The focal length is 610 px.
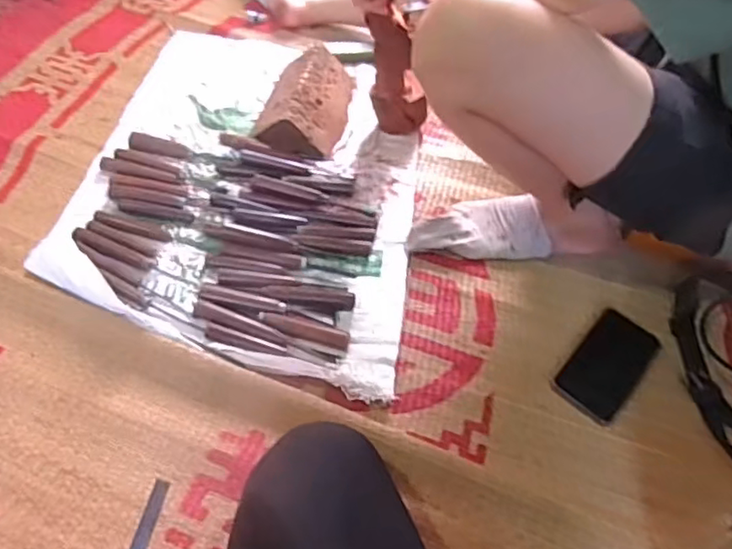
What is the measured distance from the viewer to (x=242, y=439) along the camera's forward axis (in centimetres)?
66.4

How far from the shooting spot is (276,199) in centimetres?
85.4

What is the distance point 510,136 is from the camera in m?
0.632

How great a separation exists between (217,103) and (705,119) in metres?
0.683

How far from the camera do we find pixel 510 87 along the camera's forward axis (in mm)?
597

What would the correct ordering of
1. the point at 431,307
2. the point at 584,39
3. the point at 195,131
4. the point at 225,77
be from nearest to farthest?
the point at 584,39 → the point at 431,307 → the point at 195,131 → the point at 225,77

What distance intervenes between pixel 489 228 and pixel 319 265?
0.241m

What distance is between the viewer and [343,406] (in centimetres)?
69.9

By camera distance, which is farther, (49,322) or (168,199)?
(168,199)

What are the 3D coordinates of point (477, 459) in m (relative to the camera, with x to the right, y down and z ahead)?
(0.116, 0.199, 0.694)

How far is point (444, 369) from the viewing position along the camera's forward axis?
2.485 ft

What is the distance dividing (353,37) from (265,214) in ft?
1.631

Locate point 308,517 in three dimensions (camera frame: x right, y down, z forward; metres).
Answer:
(-0.050, 0.195, 0.501)

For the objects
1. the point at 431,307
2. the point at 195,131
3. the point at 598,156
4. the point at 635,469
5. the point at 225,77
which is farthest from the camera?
the point at 225,77

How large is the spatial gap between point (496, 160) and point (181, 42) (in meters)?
0.684

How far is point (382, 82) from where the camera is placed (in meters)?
0.901

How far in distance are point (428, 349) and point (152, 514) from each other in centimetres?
38.2

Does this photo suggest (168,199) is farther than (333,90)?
No

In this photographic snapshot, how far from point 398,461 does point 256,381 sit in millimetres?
175

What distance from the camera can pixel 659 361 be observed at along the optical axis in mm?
795

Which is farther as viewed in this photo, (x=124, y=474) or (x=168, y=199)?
(x=168, y=199)

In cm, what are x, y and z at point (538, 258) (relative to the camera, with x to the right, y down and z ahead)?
(22.8, -2.4, 85.8)

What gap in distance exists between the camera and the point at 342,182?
2.952 feet
